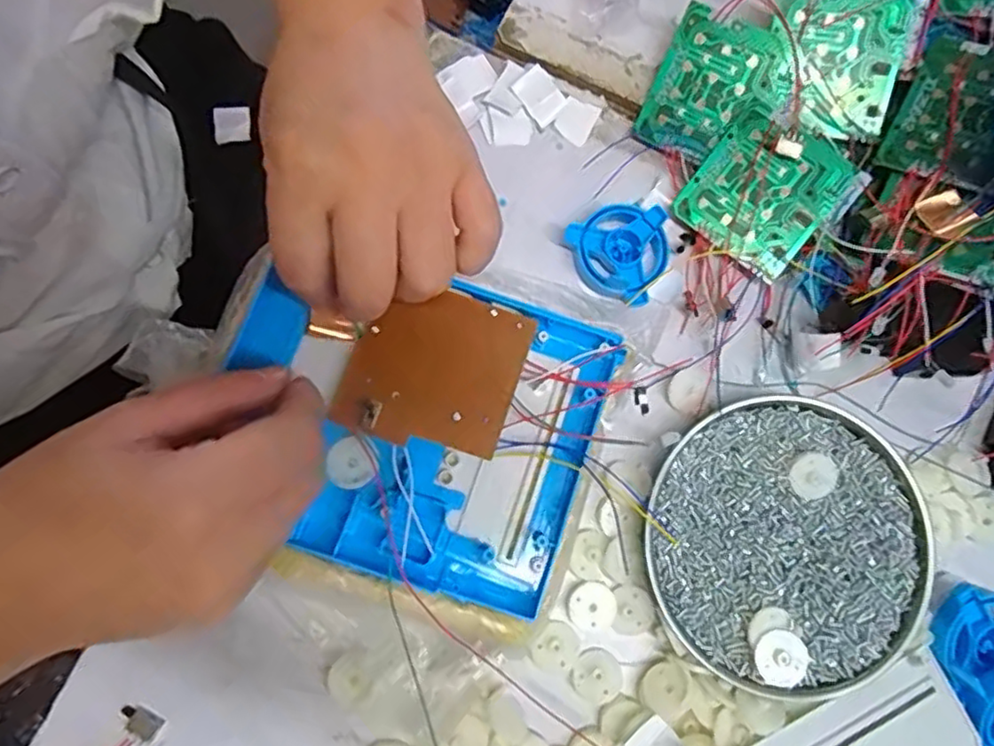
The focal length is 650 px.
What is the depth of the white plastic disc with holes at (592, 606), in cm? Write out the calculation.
Edges: (566, 606), (617, 606)
True size ≈ 2.4 cm
Apparent size = 617 − 566 = 51 px
Distance = focal length × true size ÷ apparent size = 650 × 2.4 ÷ 51 = 30.6 cm
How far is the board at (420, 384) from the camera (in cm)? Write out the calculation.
Edges: (353, 343), (512, 399)
True size ≈ 7.6 cm
Apparent size = √((512 − 353)² + (399 − 343)²) = 169 px
Distance = focal length × true size ÷ apparent size = 650 × 7.6 ÷ 169 = 29.2 cm
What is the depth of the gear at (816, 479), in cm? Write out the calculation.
Edges: (787, 476), (839, 476)
True size ≈ 2.6 cm
Apparent size = 839 − 787 = 52 px
Distance = focal length × true size ÷ apparent size = 650 × 2.6 ÷ 52 = 32.5 cm
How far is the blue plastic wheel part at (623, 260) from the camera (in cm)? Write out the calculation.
Edges: (562, 242), (668, 242)
True size ≈ 5.5 cm
Apparent size = 668 − 562 = 106 px
Distance = focal length × true size ÷ apparent size = 650 × 5.5 ÷ 106 = 33.7 cm
